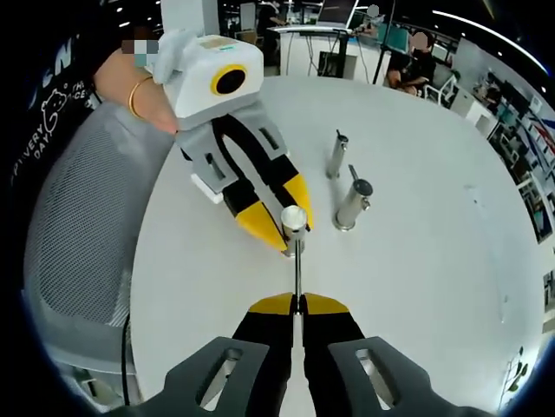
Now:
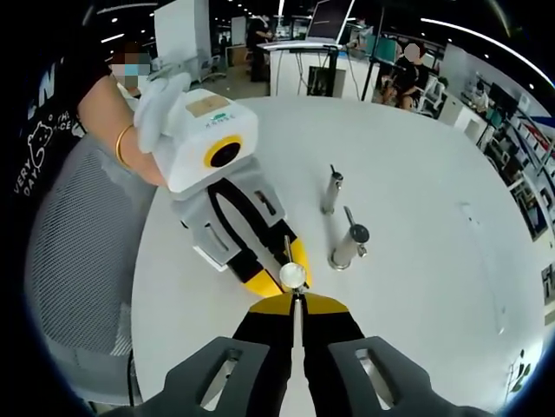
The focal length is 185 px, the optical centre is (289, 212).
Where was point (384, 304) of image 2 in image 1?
[387, 269]
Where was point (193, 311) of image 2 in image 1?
[195, 267]
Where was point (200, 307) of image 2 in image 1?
[203, 262]
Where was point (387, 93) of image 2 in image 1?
[394, 81]
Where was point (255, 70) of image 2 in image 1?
[265, 55]
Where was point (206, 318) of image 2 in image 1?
[208, 274]
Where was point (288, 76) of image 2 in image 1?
[298, 60]
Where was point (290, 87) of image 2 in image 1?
[300, 70]
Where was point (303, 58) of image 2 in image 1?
[314, 42]
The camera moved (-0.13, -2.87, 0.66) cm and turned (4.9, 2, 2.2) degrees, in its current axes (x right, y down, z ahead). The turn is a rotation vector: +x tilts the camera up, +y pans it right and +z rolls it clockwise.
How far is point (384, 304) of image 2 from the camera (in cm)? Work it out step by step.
Same point in image 1: (387, 269)
Lens distortion: too large to triangulate
Depth by eye ≈ 16.8 cm
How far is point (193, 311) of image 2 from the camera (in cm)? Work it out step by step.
Same point in image 1: (195, 267)
Lens distortion: too large to triangulate
Depth by eye ≈ 15.7 cm
